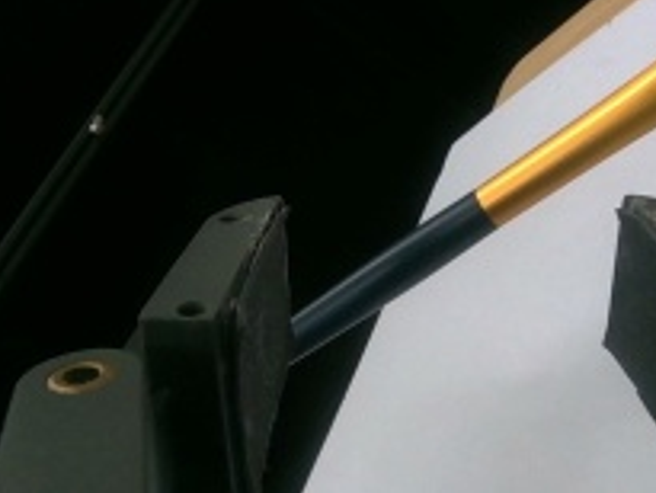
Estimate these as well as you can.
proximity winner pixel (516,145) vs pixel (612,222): pixel (612,222)
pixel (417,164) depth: 141cm
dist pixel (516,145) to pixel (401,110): 97cm
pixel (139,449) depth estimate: 6cm
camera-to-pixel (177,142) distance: 125cm
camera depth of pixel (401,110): 142cm
